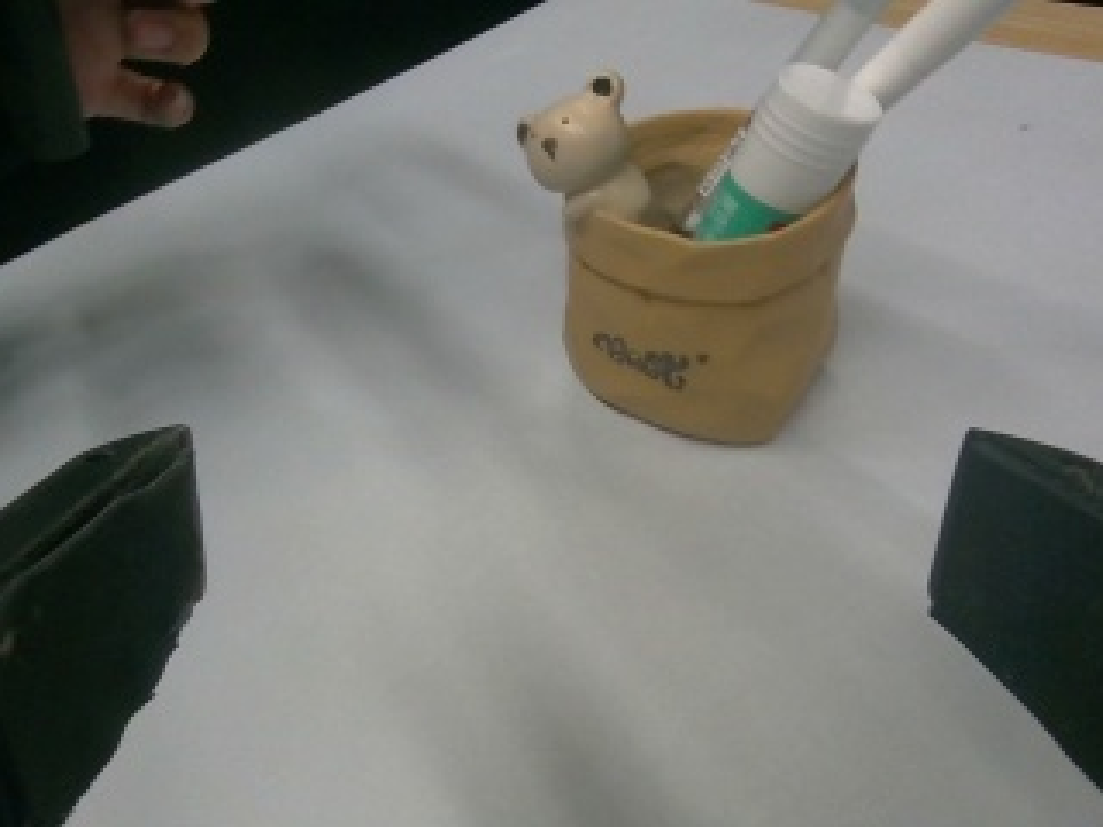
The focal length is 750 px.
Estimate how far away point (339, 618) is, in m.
0.223
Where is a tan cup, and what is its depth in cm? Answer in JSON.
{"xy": [701, 318], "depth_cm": 19.8}
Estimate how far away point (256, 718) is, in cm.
20.7
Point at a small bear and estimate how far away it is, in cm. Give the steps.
Position in the image: (573, 136)
Edge pixels: (533, 168), (630, 143)
Size in the image = sqrt((630 - 533)**2 + (168 - 143)**2) = 100 px
Real size ~ 2.6 cm
Distance = focal length * real size / size in the image = 750 * 2.6 / 100 = 19.5 cm
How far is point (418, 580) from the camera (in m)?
0.226
